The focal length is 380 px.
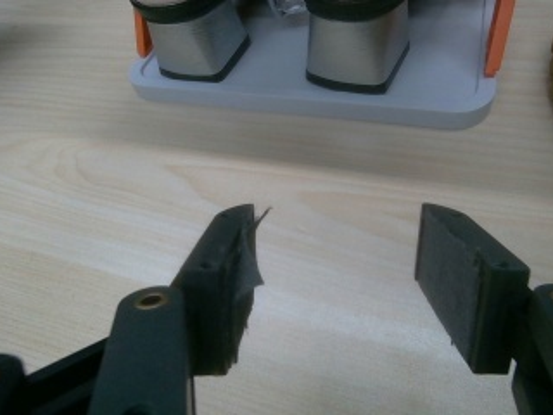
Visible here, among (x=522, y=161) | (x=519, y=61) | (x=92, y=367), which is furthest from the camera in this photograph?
(x=519, y=61)

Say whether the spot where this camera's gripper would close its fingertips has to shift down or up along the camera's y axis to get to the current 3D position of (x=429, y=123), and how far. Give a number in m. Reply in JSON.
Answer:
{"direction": "up", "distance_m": 0.052}

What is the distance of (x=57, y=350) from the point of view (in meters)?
0.17

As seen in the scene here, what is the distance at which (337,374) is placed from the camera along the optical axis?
0.466ft

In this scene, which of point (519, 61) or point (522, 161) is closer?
point (522, 161)

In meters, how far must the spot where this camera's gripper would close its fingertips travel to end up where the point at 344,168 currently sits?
0.09

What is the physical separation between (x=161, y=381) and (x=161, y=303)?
0.02 metres

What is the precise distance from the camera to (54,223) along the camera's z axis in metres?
0.22

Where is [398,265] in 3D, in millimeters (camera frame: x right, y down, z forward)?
(54, 25, 161)

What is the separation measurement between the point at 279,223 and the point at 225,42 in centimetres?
13.2

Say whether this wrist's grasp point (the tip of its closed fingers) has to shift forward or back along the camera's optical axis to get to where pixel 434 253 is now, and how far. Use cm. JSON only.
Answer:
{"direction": "back", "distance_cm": 2.0}

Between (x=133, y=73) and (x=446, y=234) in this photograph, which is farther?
(x=133, y=73)

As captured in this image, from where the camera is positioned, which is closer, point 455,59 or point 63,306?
point 63,306

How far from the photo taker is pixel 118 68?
0.994 feet

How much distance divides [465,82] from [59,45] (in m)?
0.34

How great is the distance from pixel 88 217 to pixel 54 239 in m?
0.02

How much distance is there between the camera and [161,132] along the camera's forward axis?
247mm

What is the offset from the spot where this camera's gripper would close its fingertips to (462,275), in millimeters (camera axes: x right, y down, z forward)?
(22, 8, -35)

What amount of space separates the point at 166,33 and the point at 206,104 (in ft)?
0.15

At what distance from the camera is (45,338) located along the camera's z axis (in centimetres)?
18.0

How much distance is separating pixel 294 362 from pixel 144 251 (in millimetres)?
96

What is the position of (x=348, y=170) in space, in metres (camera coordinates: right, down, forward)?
(0.038, -0.020, 0.197)

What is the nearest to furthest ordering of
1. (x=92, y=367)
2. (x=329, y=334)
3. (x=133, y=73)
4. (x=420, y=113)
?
(x=92, y=367) < (x=329, y=334) < (x=420, y=113) < (x=133, y=73)

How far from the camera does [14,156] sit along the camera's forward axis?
26.4 cm

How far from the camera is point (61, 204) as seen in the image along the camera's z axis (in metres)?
0.23

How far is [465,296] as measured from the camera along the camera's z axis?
0.07 m

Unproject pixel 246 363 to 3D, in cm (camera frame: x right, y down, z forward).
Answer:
(-1.2, 6.3, 15.2)
